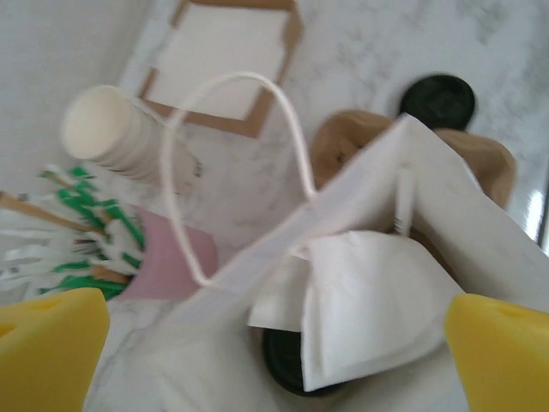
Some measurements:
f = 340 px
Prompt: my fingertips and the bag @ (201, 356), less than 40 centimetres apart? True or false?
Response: true

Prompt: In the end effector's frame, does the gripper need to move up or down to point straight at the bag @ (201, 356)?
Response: down

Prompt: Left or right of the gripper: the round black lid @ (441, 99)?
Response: right

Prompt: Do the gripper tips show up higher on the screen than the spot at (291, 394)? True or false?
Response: true

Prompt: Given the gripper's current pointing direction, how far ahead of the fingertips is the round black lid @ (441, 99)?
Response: roughly 13.9 inches

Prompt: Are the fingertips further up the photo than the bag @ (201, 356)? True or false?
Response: true

